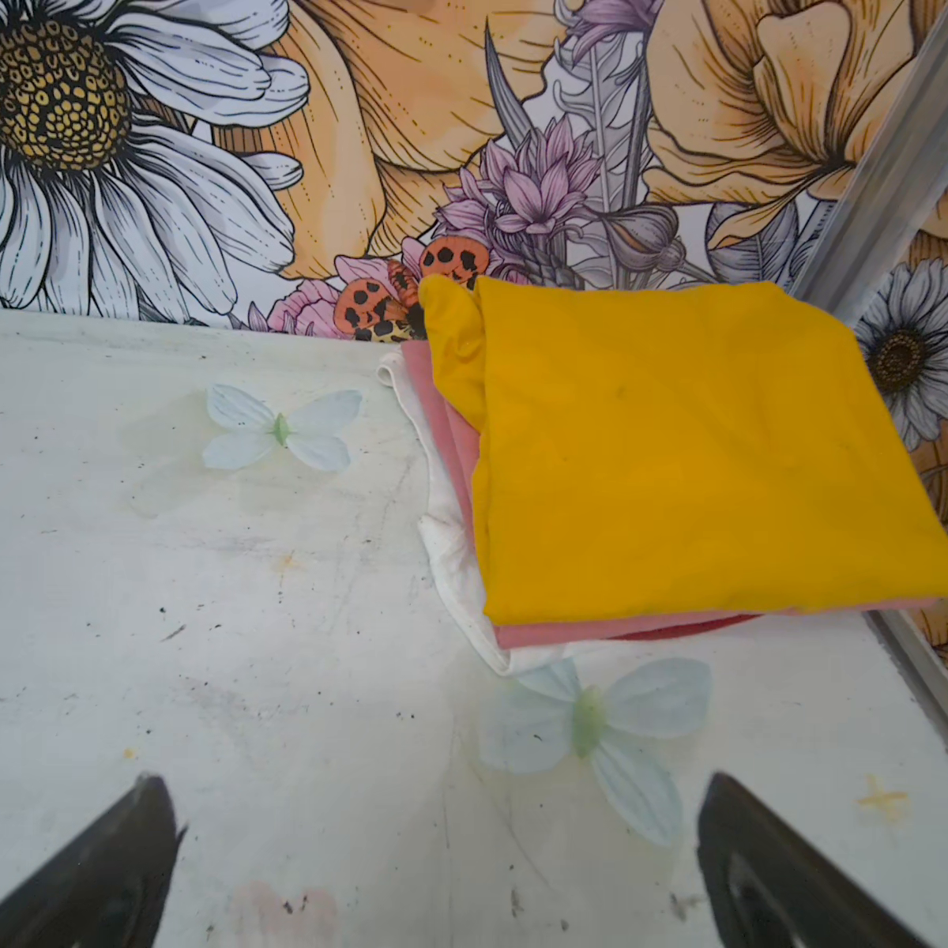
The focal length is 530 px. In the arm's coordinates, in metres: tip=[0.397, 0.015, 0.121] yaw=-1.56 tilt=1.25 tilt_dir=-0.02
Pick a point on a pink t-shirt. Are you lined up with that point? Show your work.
Pink t-shirt: pixel (580, 637)
Going straight down, the gripper lands at: (401, 930)
Gap right in the picture ≈ 0.072 m
Gap up in the picture ≈ 0.091 m
Picture right, in the arm's axes = (cos(yaw), sin(yaw)) = (cos(-1.56), sin(-1.56)) = (0.011, -1.000)
Picture up, in the arm's axes = (-sin(yaw), cos(yaw)) = (1.000, 0.011)
Move = gap right * picture right + gap up * picture up = 0.072 * (0.011, -1.000) + 0.091 * (1.000, 0.011) = (0.092, -0.071) m
New position = tip + move = (0.397, 0.015) + (0.092, -0.071) = (0.489, -0.056) m
Distance to move = sqrt(0.092^2 + (-0.071)^2) = 0.116 m
Lined up (within 0.02 m)? 0.116 >= 0.02, so no
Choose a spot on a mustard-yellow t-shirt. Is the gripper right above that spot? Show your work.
Mustard-yellow t-shirt: pixel (702, 459)
Going straight down, the gripper lands at: (401, 930)
Gap right in the picture ≈ 0.125 m
Gap up in the picture ≈ 0.147 m
Picture right, in the arm's axes = (cos(yaw), sin(yaw)) = (cos(-1.56), sin(-1.56)) = (0.011, -1.000)
Picture up, in the arm's axes = (-sin(yaw), cos(yaw)) = (1.000, 0.011)
Move = gap right * picture right + gap up * picture up = 0.125 * (0.011, -1.000) + 0.147 * (1.000, 0.011) = (0.148, -0.123) m
New position = tip + move = (0.397, 0.015) + (0.148, -0.123) = (0.545, -0.108) m
Distance to move = sqrt(0.148^2 + (-0.123)^2) = 0.192 m
Lined up (within 0.02 m)? 0.192 >= 0.02, so no
